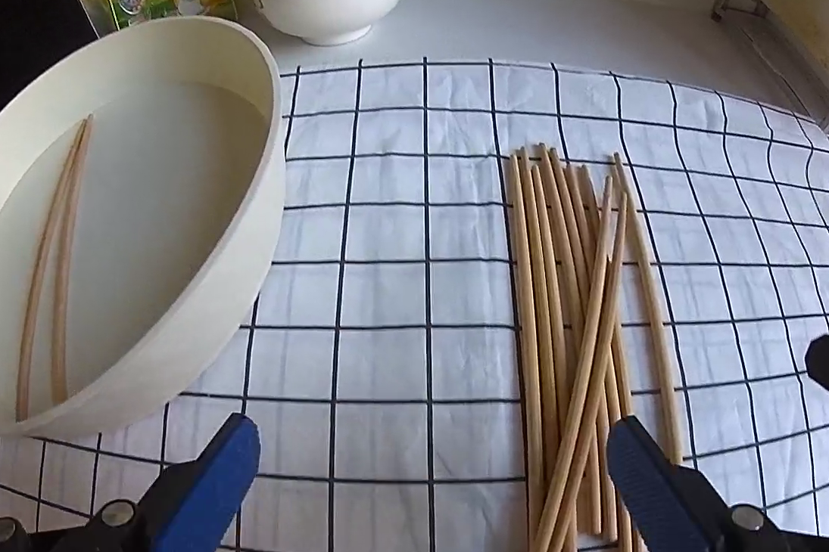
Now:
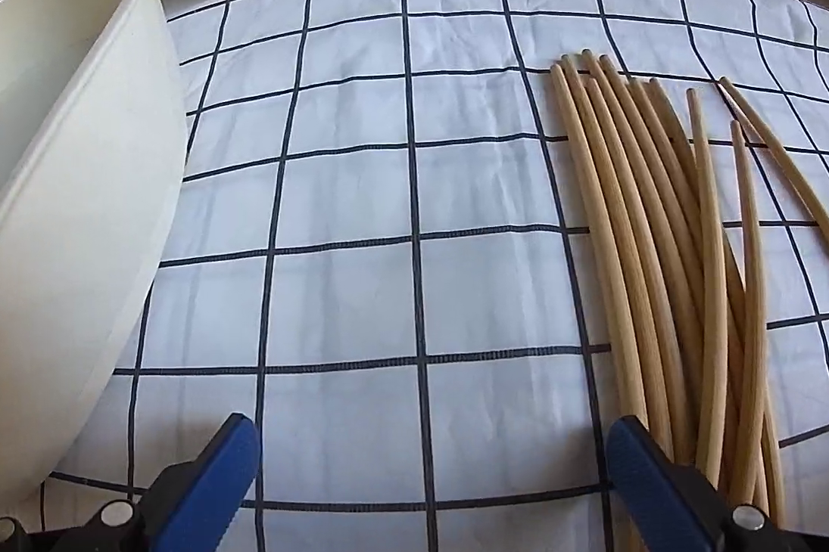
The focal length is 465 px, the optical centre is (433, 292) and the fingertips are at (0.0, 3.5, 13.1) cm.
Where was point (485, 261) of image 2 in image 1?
[464, 277]
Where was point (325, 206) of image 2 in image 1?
[373, 240]
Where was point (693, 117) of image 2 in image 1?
[604, 194]
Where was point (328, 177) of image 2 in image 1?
[375, 220]
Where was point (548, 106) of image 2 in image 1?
[510, 184]
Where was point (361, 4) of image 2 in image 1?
[396, 96]
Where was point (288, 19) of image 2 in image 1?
[344, 99]
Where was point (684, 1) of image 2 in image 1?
[620, 103]
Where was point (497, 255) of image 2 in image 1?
[471, 275]
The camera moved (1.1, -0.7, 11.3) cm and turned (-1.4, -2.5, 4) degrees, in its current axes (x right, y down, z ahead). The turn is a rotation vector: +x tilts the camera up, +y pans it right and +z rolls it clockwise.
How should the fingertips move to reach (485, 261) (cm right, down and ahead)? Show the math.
In image 1: (464, 277)
Lens distortion: small
Corrected for the turn = (464, 277) rotated by (1.4, 2.5, -4) degrees = (483, 263)
Disparity in x = 483 − 485 = -2 px, too small to triangulate
Depth by eye ≈ 13.8 cm
Right of the camera = (x − centre x) × depth ÷ focal length = (485 − 433) × 13.8 ÷ 465 = 1.5 cm
Down from the camera = (y − centre y) × depth ÷ focal length = (261 − 292) × 13.8 ÷ 465 = -0.9 cm
Offset = (right, down, depth) − fingertips = (1.5, -0.9, 13.8) − (0.0, 3.5, 13.1) = (1.5, -4.4, 0.7) cm
Would closing now pinch that exact spot? no
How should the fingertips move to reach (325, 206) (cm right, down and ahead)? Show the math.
In image 1: (373, 240)
Lens distortion: small
Corrected for the turn = (373, 240) rotated by (1.4, 2.5, -4) degrees = (390, 232)
Disparity in x = 390 − 325 = 65 px
Pixels from centre = 390 − 433 = -43 px
Depth = (focal length × move right − pixels from centre × move ahead) ÷ disparity = (465 × 1.1 − (-43) × 11.3) ÷ 65 = (511.5 − (-485.9)) ÷ 65 = 997.4 ÷ 65 = 15.3 cm
Right of the camera ≈ -3.7 cm
Down from the camera ≈ -3.0 cm
Offset = (right, down, depth) − fingertips = (-3.7, -3.0, 15.3) − (0.0, 3.5, 13.1) = (-3.7, -6.5, 2.2) cm
Would closing now pinch that exact spot? no
